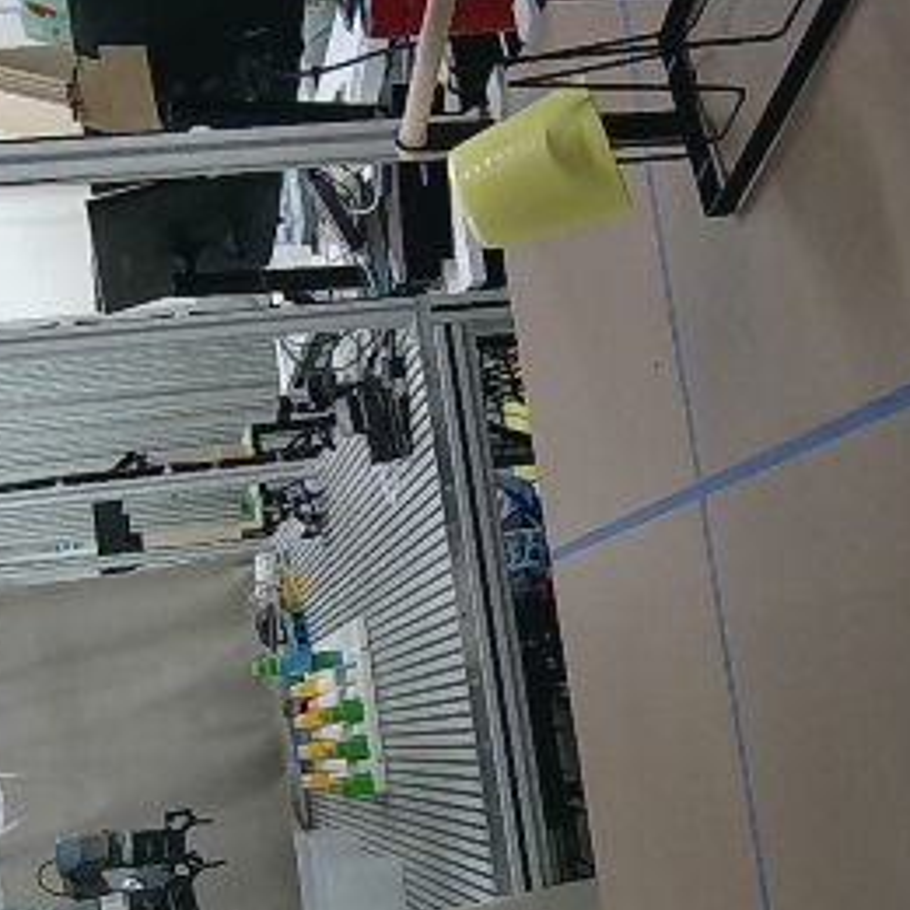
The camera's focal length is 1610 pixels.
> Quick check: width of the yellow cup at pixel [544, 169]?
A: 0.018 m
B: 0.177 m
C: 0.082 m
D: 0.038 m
C
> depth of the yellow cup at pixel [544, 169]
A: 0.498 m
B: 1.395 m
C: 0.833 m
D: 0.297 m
C
